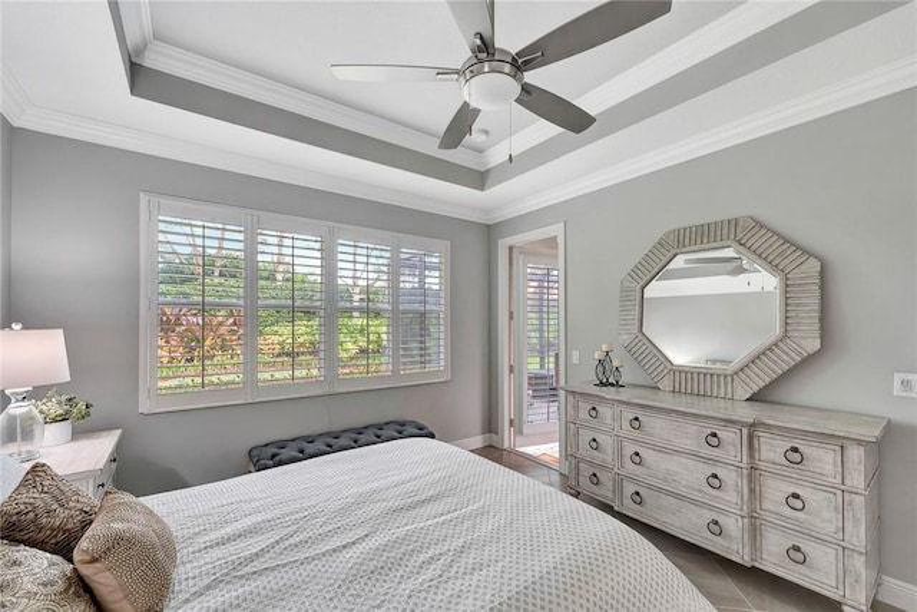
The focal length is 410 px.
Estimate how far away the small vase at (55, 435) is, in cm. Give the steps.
Edges: (43, 433), (72, 433)
Actual size ≈ 15.6 cm
Apparent size = 72 - 43 = 29 px
Distance = focal length × actual size / apparent size = 410 × 15.6 / 29 = 220.6 cm
